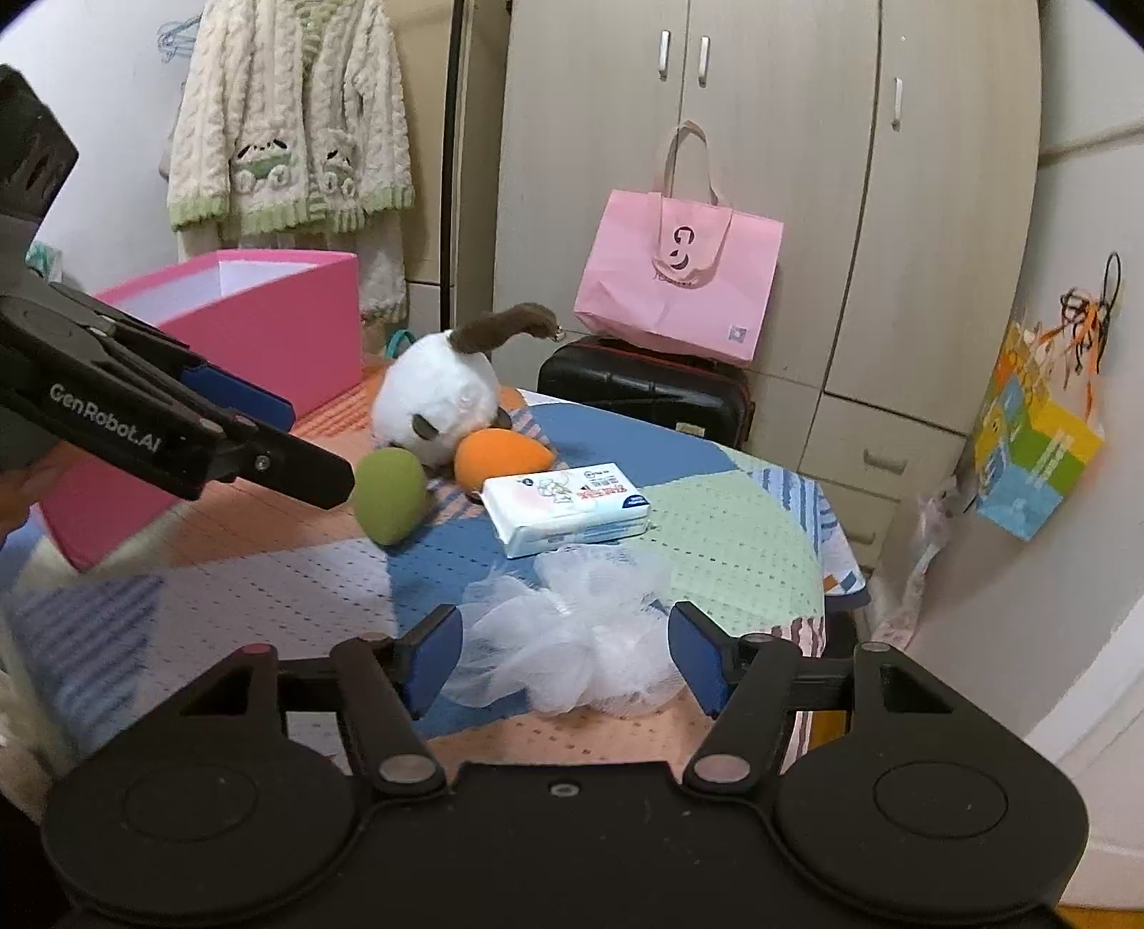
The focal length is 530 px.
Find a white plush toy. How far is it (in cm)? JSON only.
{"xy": [438, 391], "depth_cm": 27.6}
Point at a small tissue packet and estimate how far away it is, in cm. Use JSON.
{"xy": [545, 511], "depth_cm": 25.5}
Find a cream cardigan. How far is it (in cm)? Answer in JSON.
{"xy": [292, 130], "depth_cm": 75.0}
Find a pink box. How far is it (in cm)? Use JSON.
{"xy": [272, 317], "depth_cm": 29.9}
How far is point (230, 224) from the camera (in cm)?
77.9
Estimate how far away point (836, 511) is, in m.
1.05
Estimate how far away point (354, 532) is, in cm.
26.4
